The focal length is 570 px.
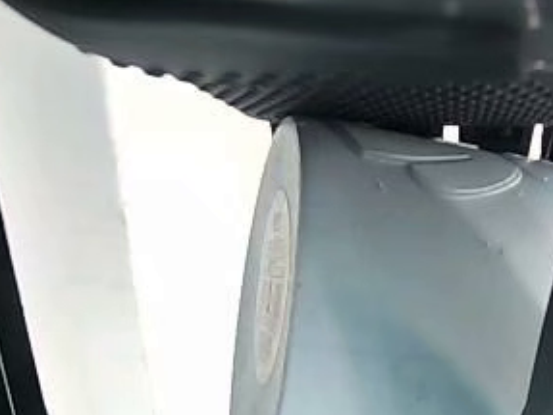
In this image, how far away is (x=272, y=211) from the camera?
4.37 inches

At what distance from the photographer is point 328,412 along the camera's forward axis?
0.086m

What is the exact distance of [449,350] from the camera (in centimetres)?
7.9

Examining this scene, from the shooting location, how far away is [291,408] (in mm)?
87

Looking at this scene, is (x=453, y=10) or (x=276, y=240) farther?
(x=276, y=240)

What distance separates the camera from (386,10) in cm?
5.3

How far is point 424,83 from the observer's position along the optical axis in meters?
0.067

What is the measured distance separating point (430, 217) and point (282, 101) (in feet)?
0.090

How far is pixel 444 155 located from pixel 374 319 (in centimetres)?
3.1

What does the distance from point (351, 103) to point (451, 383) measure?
0.142 feet

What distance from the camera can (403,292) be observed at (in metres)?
0.083

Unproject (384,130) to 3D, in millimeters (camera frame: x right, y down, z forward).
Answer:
(18, -13, 100)

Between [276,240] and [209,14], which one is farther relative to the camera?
[276,240]

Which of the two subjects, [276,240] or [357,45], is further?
[276,240]

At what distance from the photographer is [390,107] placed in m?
0.088

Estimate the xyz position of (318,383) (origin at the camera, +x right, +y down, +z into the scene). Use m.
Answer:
(0.006, 0.026, 0.087)

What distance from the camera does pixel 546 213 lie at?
8.6 centimetres

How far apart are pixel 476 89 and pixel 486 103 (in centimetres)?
1.0

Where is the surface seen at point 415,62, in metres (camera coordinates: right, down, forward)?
(0.014, -0.015, 0.059)

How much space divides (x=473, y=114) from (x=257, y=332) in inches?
2.14
